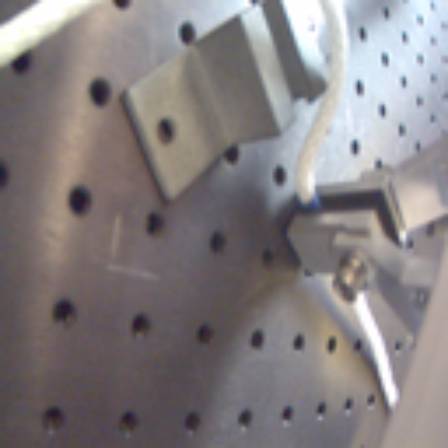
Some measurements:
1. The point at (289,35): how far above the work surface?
1.0 inches.
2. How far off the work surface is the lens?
4.1 inches.
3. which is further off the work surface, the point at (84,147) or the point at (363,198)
The point at (363,198).
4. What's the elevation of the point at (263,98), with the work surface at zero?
1.0 inches.
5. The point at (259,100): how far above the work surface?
1.0 inches.
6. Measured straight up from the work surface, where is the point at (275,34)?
0.8 inches.
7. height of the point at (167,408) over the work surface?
0.0 inches.
